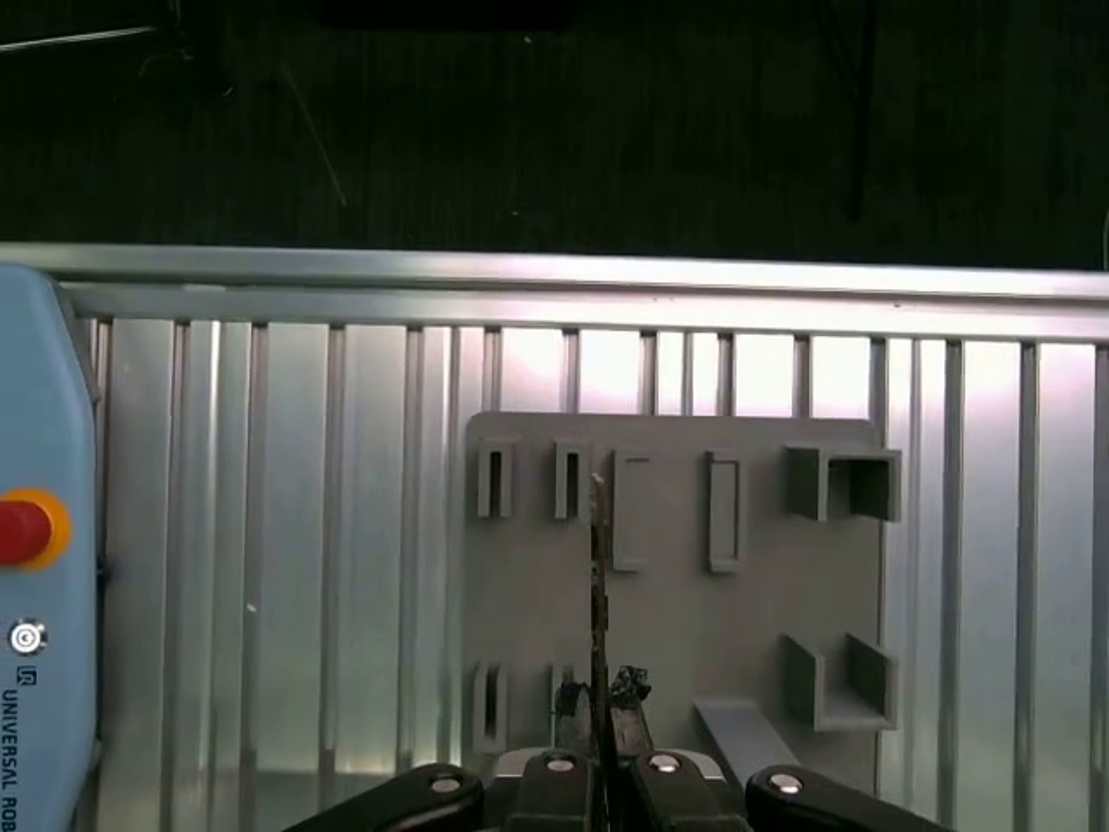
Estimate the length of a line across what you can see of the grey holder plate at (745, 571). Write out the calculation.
Actual size ≈ 20.7 cm
Opposite edges: (467, 596), (880, 604)
Size in the image = √((880 − 467)² + (604 − 596)²) = 413 px
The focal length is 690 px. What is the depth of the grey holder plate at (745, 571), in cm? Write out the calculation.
Distance = focal length × actual size / size in the image = 690 × 20.7 / 413 = 34.6 cm
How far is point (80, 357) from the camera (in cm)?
32.4
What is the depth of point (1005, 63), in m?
1.17
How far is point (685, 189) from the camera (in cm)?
114.7
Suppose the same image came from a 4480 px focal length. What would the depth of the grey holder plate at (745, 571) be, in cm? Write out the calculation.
Distance = focal length × actual size / size in the image = 4480 × 20.7 / 413 = 224.5 cm
